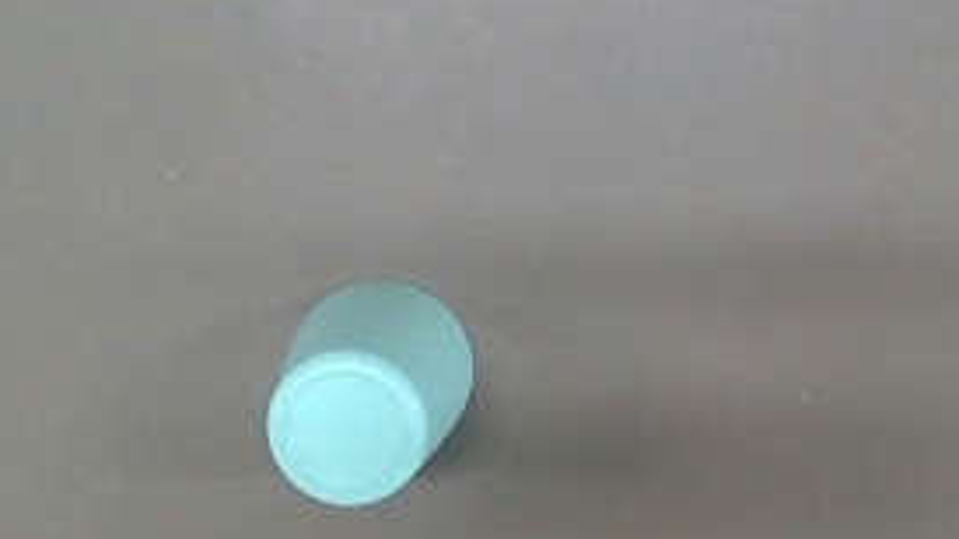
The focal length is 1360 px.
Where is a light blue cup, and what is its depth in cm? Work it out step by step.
Pixel: (376, 386)
Edge pixels: (287, 353), (447, 433)
Size in the image = √((447 − 287)² + (433 − 353)²) = 179 px
Real size ≈ 6.4 cm
Distance from the camera = focal length × real size / size in the image = 1360 × 6.4 / 179 = 48.6 cm
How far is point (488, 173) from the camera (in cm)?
54.2
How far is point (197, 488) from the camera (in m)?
0.564
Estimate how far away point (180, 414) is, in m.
0.560
